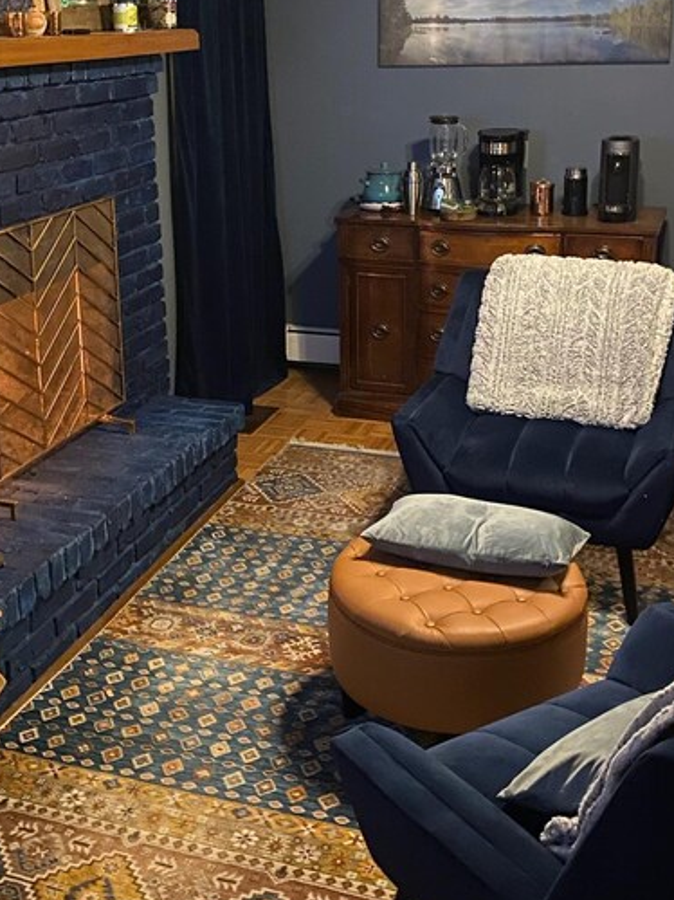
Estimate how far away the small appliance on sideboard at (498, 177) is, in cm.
516.0
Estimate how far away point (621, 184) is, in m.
4.92
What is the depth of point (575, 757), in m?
1.97
